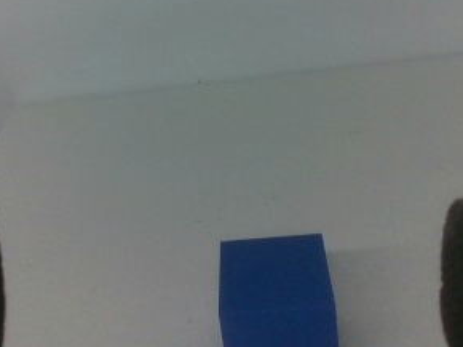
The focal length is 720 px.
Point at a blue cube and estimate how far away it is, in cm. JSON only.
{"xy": [278, 306], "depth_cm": 31.4}
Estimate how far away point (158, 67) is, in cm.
64.1
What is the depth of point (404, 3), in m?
0.612
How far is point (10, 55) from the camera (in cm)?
64.0
